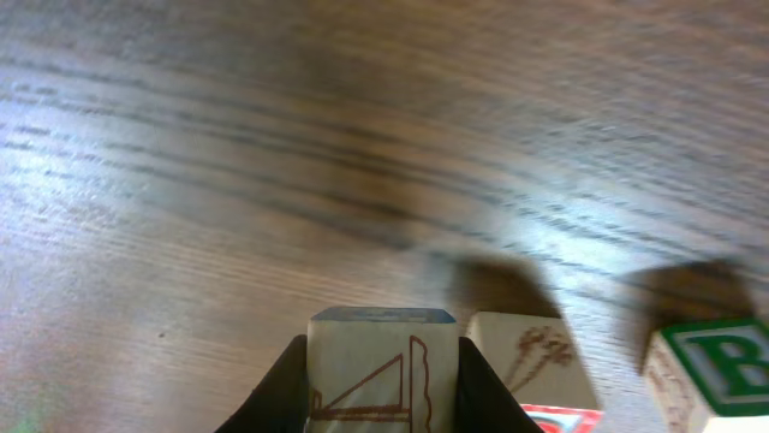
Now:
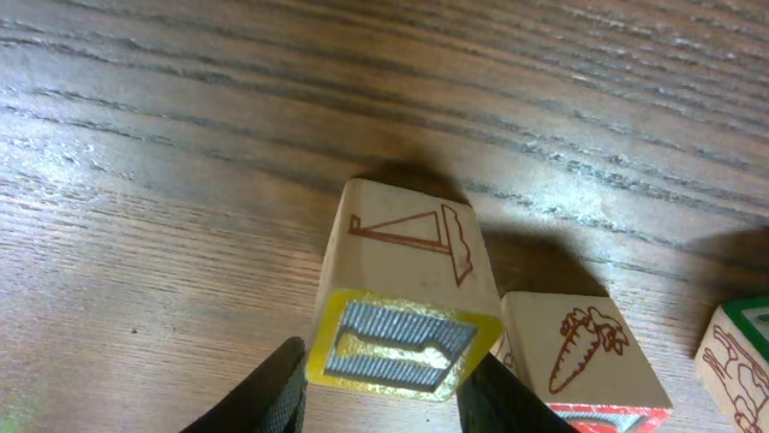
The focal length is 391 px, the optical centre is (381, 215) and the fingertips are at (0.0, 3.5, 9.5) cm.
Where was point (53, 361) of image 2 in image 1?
[89, 360]
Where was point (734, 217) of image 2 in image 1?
[659, 255]
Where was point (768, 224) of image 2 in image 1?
[688, 262]
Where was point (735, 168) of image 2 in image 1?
[654, 217]
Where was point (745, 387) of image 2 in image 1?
[676, 398]
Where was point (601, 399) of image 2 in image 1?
[546, 402]
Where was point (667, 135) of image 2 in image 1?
[594, 191]
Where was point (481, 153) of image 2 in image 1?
[451, 200]
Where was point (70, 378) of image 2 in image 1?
[101, 376]
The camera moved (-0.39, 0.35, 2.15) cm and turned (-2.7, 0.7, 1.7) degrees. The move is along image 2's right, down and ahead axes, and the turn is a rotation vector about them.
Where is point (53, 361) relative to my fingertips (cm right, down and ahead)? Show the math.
Match in image 1: (89, 360)
Lens distortion: small
Corrected for the turn = (89, 360) rotated by (2.7, -0.7, -1.7) degrees = (91, 349)
Disparity in x = 91 - 53 = 38 px
Pixels from centre = 91 - 381 = -290 px
Depth = (focal length * move right - pixels from centre * move ahead) / disparity = (391 * (-0.39) - (-290) * 2.15) / 38 = (-152.49 - (-623.5)) / 38 = 471.01 / 38 = 12.4 cm
Right of the camera = (x - centre x) * depth / focal length = (53 - 381) * 12.4 / 391 = -10.4 cm
Down from the camera = (y - centre y) * depth / focal length = (361 - 215) * 12.4 / 391 = 4.6 cm
From the fingertips = (right, down, depth) - fingertips = (-10.4, 4.6, 12.4) - (0.0, 3.5, 9.5) = (-10.4, 1.1, 2.9) cm
Would the fingertips close on that exact spot? no
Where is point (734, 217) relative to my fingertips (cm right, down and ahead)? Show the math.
Match in image 1: (659, 255)
Lens distortion: small
Corrected for the turn = (659, 255) rotated by (2.7, -0.7, -1.7) degrees = (652, 228)
Disparity in x = 652 - 734 = -82 px
Pixels from centre = 652 - 381 = 271 px
Depth = (focal length * move right - pixels from centre * move ahead) / disparity = (391 * (-0.39) - 271 * 2.15) / (-82) = (-152.49 - 582.65) / (-82) = -735.14 / (-82) = 9.0 cm
Right of the camera = (x - centre x) * depth / focal length = (734 - 381) * 9.0 / 391 = 8.1 cm
Down from the camera = (y - centre y) * depth / focal length = (217 - 215) * 9.0 / 391 = 0.0 cm
From the fingertips = (right, down, depth) - fingertips = (8.1, 0.0, 9.0) - (0.0, 3.5, 9.5) = (8.1, -3.5, -0.5) cm
Would the fingertips close on that exact spot? no
